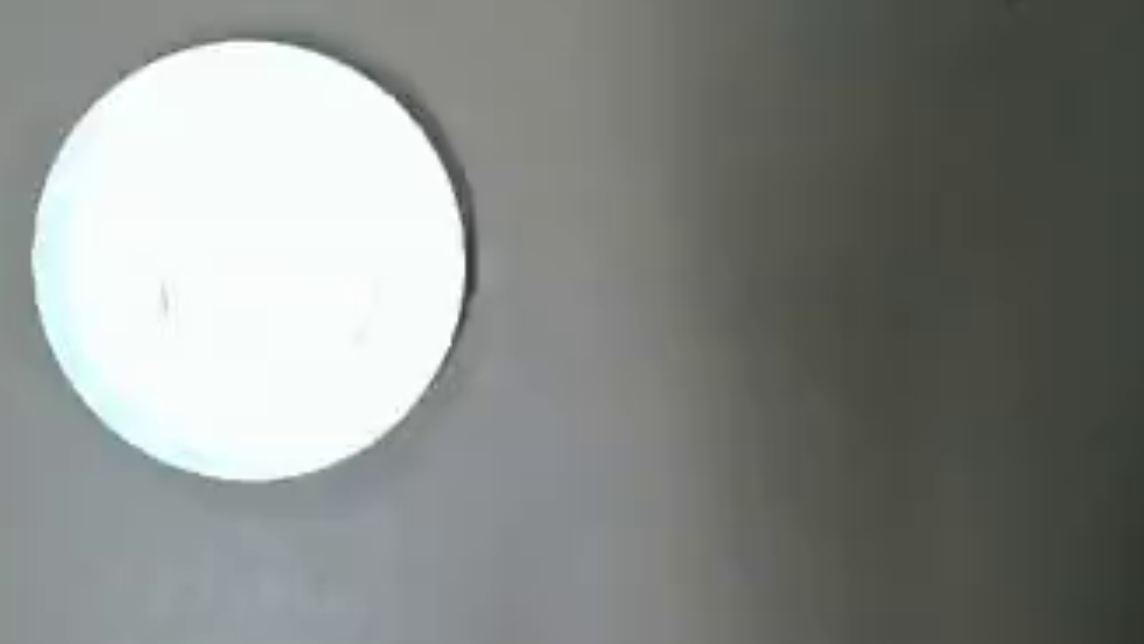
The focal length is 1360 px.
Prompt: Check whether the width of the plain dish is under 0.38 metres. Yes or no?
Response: Yes

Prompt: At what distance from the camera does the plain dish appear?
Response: 0.590 metres

